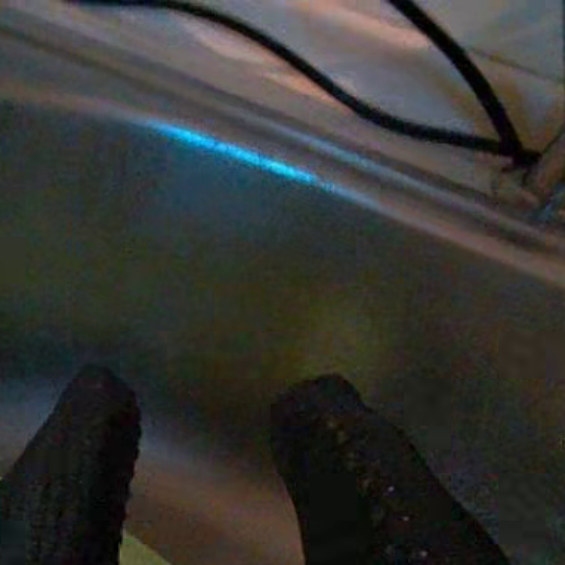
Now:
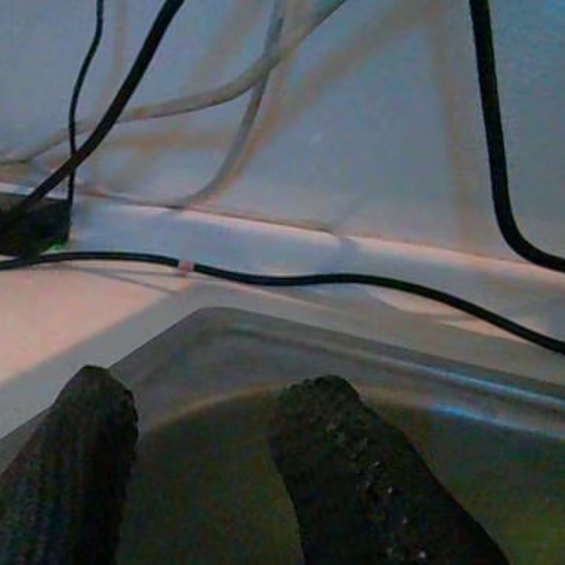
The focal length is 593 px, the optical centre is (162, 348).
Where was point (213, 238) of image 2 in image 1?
out of view
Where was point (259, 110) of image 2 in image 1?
out of view
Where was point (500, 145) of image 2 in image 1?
out of view
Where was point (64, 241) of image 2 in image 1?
out of view
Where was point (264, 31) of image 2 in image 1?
out of view
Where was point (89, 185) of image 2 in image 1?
out of view
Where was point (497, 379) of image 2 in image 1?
[289, 129]
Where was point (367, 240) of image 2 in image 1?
out of view
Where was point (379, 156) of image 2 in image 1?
out of view
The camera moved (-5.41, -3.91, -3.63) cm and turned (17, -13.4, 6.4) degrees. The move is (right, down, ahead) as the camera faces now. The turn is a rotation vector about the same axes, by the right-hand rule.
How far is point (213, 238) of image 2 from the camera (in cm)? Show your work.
Match in image 1: out of view, so can't triangulate
Depth by eye ≈ 38.1 cm
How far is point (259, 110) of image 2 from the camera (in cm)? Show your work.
Match in image 1: out of view, so can't triangulate
Depth by eye ≈ 33.4 cm
